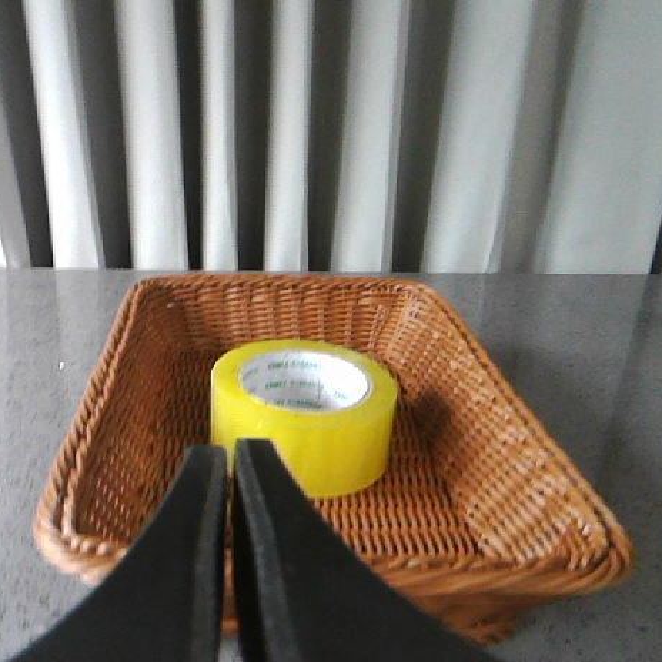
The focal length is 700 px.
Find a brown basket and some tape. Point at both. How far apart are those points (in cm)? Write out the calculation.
Brown basket: at (481, 521), depth: about 36.7 cm
Tape: at (317, 398), depth: about 46.0 cm
Gap in the image plane: about 9.2 cm
Depth gap = 46.0 - 36.7 = 9.3 cm
Distance = sqrt(gap in the image plane^2 + depth gap^2) = sqrt(9.2^2 + 9.3^2) = 13.1 cm
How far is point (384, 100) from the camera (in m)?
0.714
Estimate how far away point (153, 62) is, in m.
0.702
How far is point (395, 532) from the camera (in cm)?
37.2
